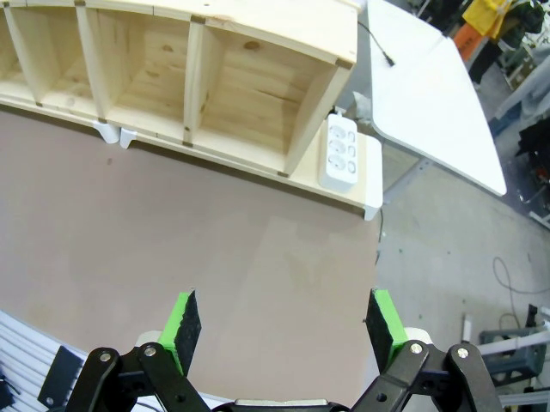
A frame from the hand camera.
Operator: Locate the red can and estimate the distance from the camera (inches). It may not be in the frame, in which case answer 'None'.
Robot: None
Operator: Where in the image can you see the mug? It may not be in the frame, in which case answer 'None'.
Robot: None
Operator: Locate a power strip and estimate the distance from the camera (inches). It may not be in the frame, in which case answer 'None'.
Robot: (341, 154), 24.1 in
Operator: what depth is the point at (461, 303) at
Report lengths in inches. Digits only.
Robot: 69.3
